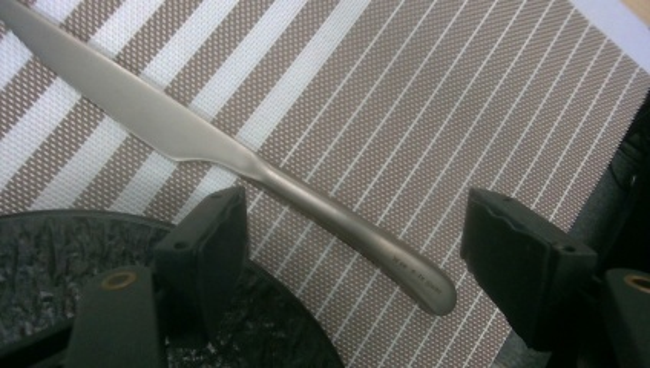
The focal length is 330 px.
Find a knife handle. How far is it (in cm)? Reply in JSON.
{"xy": [423, 279], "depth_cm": 15.0}
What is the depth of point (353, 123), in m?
0.152
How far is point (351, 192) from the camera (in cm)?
15.2
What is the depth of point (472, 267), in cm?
9.3
